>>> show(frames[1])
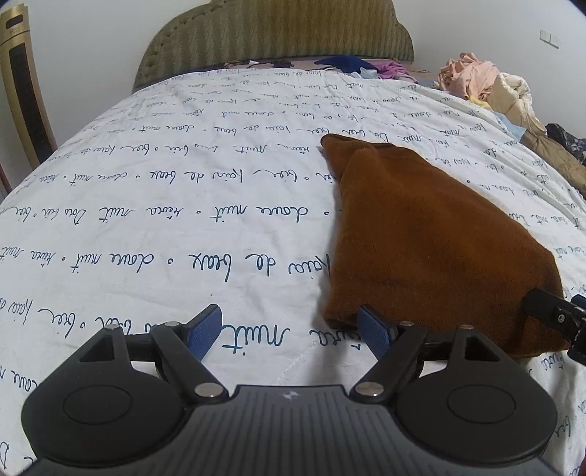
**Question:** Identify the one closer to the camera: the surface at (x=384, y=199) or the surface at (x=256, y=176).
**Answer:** The surface at (x=384, y=199)

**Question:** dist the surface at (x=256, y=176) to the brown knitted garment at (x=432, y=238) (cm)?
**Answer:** 20.3 centimeters

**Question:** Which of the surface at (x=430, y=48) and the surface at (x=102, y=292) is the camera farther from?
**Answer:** The surface at (x=430, y=48)

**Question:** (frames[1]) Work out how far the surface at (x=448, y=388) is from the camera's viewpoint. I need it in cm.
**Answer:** 5.5 centimeters

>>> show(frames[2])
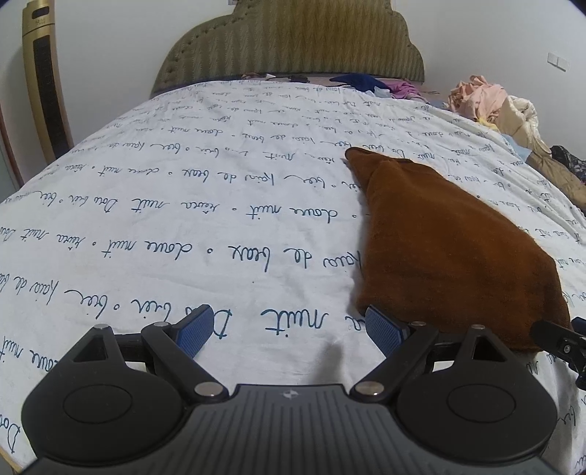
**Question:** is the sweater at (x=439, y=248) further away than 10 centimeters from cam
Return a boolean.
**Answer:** True

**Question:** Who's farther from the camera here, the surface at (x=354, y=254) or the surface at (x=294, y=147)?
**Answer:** The surface at (x=294, y=147)

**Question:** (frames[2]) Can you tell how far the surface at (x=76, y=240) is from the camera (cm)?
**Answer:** 21.9 centimeters

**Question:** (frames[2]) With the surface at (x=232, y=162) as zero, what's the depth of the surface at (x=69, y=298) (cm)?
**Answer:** -17.8 centimeters

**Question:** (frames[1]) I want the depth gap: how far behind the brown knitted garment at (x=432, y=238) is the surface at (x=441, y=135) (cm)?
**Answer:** 25.9 centimeters

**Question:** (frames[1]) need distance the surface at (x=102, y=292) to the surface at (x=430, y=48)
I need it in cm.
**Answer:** 263.2 centimeters

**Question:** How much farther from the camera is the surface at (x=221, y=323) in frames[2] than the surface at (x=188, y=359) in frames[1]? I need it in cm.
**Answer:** 10.8 centimeters

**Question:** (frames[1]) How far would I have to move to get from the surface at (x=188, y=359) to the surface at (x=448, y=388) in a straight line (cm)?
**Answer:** 7.3 centimeters

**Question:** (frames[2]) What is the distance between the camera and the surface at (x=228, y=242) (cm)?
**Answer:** 24.1 centimeters

